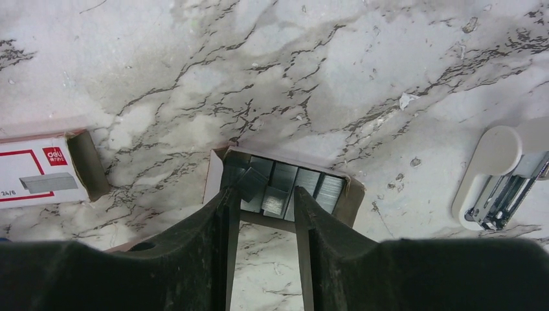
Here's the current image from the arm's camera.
**Question:** Tell me the sideways distance I'd have to cover to line up with the red-and-white cardboard box at (52,173). In inches, please. A rough figure will do. Answer in JSON. Use signs: + is right.
**Answer:** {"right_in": -4}

